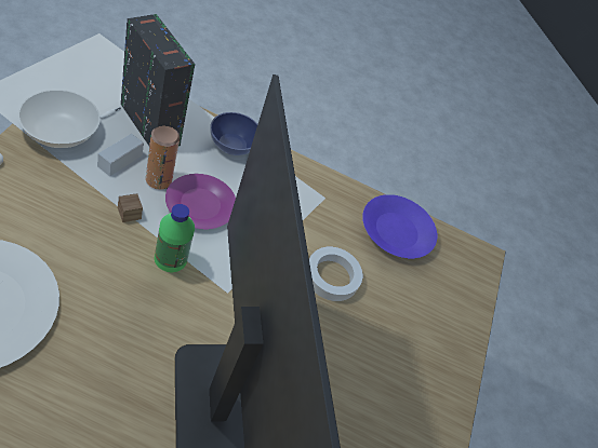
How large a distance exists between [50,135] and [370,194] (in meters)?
0.69

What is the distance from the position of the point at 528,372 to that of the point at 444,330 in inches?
42.94

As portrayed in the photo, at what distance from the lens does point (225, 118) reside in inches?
56.64

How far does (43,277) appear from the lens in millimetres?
1113

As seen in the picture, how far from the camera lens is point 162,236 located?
1.13m

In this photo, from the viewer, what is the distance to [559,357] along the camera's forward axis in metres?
2.29

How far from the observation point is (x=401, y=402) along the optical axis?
1165 millimetres

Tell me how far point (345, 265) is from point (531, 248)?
1.53m

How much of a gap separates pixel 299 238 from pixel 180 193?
637 mm

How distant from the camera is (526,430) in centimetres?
207.4

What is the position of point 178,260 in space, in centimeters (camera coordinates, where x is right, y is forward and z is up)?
(-21.6, 117.7, -6.6)

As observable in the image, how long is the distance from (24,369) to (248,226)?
42.0cm

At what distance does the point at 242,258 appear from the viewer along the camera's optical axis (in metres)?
1.01

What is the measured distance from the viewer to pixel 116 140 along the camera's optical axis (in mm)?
1359

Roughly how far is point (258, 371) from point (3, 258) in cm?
53.5

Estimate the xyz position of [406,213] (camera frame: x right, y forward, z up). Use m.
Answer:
(0.238, 1.445, 0.024)

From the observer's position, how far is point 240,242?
1.03 meters

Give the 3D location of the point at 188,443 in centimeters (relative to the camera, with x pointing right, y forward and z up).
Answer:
(-17.1, 101.3, -34.0)
